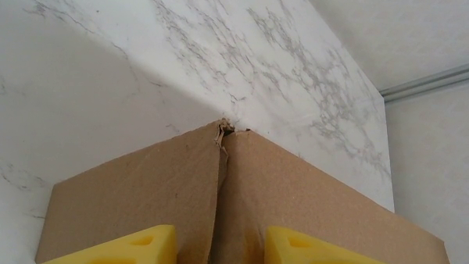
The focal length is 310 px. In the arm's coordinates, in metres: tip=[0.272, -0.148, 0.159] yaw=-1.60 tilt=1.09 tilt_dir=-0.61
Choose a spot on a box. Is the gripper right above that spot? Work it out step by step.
Box: at (177, 183)
Going straight down, the gripper lands at: (220, 242)
Offset right in the image ≈ -0.007 m
Offset up in the image ≈ 0.020 m
Image right, in the arm's axes = (cos(yaw), sin(yaw)) = (cos(-1.60), sin(-1.60)) = (-0.029, -1.000)
Image up, in the arm's axes = (-sin(yaw), cos(yaw)) = (1.000, -0.029)
Move = offset right * image right + offset up * image up = -0.007 * (-0.029, -1.000) + 0.020 * (1.000, -0.029) = (0.020, 0.006) m
Target = tip + move = (0.272, -0.148) + (0.020, 0.006) = (0.292, -0.142) m
Length of the move = sqrt(0.020^2 + 0.006^2) = 0.021 m
Lined up (within 0.02 m)? 0.021 >= 0.02, so no
